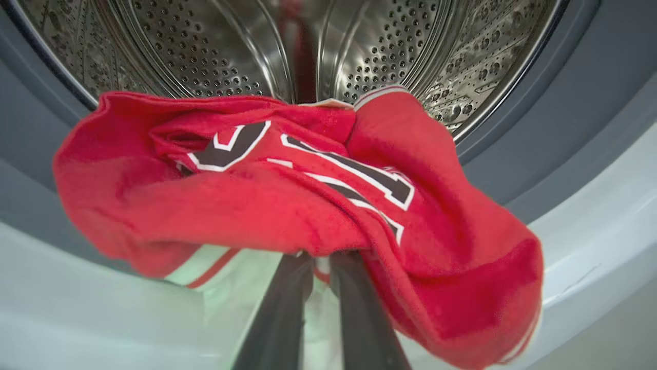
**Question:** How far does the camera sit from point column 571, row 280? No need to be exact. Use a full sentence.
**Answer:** The z-distance from the camera to point column 571, row 280 is 15 cm.

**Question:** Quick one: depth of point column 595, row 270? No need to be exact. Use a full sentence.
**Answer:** The camera sees point column 595, row 270 at a depth of 15 cm.

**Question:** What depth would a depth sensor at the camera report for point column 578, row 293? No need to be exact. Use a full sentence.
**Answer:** From the viewpoint of this photo, point column 578, row 293 is 15 cm away.

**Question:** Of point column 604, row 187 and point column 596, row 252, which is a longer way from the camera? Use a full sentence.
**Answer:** Of the two, point column 604, row 187 and point column 596, row 252, the farther is point column 596, row 252.

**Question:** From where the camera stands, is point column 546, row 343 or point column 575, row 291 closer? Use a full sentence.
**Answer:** Point column 546, row 343 and point column 575, row 291 differ in depth, and the closer of them is point column 575, row 291.

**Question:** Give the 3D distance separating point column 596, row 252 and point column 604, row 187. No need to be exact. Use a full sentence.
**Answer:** The estimated distance from point column 604, row 187 to point column 596, row 252 is 5 cm.

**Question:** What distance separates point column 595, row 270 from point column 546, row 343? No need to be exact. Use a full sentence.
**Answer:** Measured in 3D, the distance from point column 595, row 270 to point column 546, row 343 is 9 cm.

